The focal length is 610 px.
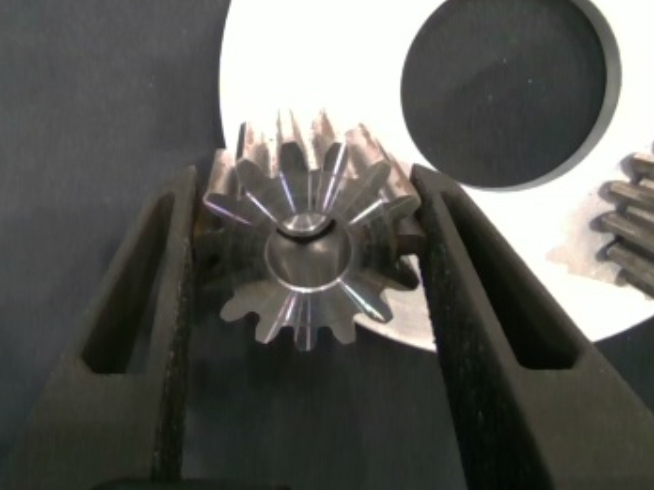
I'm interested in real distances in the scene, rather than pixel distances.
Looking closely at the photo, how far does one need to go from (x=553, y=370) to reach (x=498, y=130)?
0.083m

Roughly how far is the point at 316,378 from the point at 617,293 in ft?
0.260

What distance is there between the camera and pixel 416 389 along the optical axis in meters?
0.176

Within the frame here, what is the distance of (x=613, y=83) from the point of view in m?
0.149

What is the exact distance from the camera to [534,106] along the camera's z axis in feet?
0.507

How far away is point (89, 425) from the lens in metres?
0.068

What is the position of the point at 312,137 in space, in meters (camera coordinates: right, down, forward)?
(-0.003, -0.021, 0.119)

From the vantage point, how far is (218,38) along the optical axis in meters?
0.148

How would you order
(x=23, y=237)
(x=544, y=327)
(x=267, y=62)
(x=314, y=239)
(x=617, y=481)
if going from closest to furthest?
(x=617, y=481), (x=544, y=327), (x=314, y=239), (x=267, y=62), (x=23, y=237)

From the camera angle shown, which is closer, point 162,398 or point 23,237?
point 162,398

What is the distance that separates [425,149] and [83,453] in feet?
0.375

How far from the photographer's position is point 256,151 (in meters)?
0.113

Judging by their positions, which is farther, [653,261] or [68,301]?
[68,301]

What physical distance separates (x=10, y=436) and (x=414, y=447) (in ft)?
0.395

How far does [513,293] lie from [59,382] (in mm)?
65

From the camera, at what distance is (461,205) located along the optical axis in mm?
109

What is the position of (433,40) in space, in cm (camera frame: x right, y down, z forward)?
(2.5, -5.0, 14.9)

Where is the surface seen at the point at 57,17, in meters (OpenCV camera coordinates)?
(-0.069, -0.058, 0.145)

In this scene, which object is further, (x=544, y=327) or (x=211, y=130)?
(x=211, y=130)

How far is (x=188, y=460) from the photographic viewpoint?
180mm

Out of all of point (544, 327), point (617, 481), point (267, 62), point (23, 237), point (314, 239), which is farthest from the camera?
point (23, 237)

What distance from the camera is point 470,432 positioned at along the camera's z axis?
0.094m

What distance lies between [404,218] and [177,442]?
0.057m
